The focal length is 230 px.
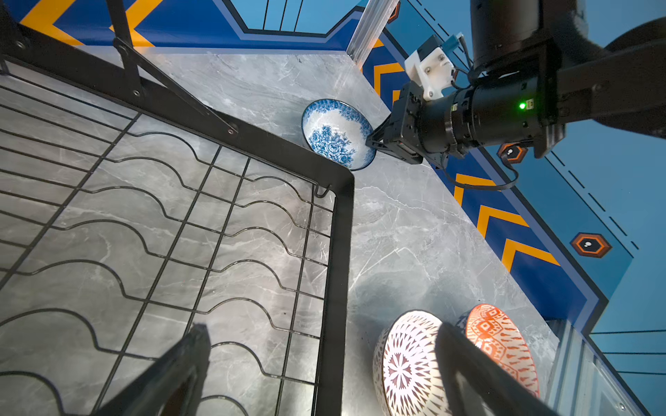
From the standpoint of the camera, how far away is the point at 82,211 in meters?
0.217

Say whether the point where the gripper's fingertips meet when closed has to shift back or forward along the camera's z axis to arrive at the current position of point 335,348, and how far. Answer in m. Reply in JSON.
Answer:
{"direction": "forward", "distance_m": 0.125}

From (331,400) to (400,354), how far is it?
4.41 inches

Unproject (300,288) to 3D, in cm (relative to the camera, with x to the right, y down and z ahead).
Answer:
(-2.8, 9.2, 27.1)

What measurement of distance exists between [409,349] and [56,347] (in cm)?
32.9

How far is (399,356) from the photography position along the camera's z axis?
0.276m

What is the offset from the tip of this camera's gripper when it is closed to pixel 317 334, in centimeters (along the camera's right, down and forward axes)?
(-0.7, 8.4, 16.5)

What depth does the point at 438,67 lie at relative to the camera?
0.947 ft

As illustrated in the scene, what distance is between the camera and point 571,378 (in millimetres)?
399

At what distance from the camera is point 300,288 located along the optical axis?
27.1 cm

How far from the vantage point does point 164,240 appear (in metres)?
0.233

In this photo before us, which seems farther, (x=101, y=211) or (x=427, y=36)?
(x=427, y=36)

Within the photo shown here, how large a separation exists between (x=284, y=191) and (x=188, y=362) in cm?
25.1

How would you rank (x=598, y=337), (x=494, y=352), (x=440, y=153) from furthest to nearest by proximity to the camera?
(x=598, y=337) > (x=494, y=352) > (x=440, y=153)

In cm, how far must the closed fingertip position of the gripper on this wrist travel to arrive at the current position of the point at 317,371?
17.9

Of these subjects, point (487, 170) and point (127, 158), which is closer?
point (127, 158)

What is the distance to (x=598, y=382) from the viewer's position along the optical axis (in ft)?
1.381

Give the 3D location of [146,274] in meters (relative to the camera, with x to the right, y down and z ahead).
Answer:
(-0.165, 0.061, 0.217)

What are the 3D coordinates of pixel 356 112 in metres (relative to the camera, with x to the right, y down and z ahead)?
(0.051, -0.137, 0.371)

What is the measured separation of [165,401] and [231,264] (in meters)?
0.180

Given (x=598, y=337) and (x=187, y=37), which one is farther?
(x=598, y=337)

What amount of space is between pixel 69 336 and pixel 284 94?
0.384 m

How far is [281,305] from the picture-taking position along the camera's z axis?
0.255 m

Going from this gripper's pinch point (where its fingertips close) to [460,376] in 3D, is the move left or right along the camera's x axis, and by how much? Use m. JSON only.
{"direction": "right", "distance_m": 0.049}

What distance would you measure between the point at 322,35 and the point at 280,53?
14.1 cm

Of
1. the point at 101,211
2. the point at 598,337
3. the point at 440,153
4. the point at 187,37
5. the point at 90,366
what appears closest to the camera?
the point at 90,366

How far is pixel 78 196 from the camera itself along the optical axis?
8.68 inches
